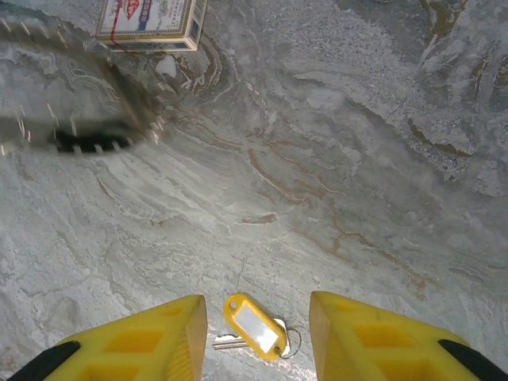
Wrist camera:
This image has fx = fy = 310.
Is the yellow tag at (259, 331) small enough across to fit a 1.1 cm opening? (Y/N) -> N.
Camera-to-yellow tag at (259, 331) range? Answer in cm. -> 19.6 cm or so.
Give me a length estimate for the yellow tag at (259, 331). Answer in cm. -> 4.8 cm, roughly.
